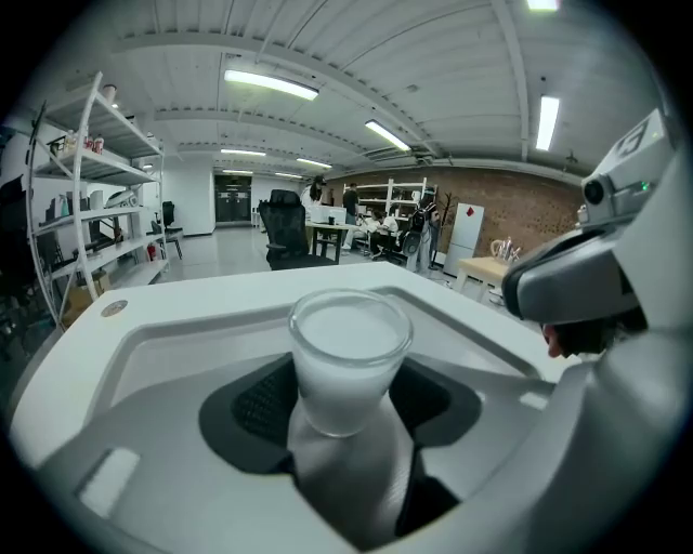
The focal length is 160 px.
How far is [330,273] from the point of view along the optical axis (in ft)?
1.218

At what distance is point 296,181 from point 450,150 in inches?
199.61

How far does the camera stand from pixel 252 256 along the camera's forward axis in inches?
117.30

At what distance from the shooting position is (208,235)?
14.334ft

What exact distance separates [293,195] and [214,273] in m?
1.810

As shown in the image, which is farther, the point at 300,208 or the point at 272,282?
the point at 300,208

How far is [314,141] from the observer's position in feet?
11.050

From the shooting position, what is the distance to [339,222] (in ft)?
7.030

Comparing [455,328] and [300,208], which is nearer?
[455,328]

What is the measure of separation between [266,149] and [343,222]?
4.126 m

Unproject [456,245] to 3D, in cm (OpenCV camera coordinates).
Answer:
(208.1, -59.3, 271.3)

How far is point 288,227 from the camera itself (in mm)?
1466

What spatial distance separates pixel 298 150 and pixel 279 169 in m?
1.376

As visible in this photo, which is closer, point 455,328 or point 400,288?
point 455,328

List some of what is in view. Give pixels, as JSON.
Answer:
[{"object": "cup", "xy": [350, 356]}]

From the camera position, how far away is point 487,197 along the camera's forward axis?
2.506m

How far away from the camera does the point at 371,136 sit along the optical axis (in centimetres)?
293.2

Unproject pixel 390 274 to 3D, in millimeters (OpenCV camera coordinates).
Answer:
(116, -6, 416)
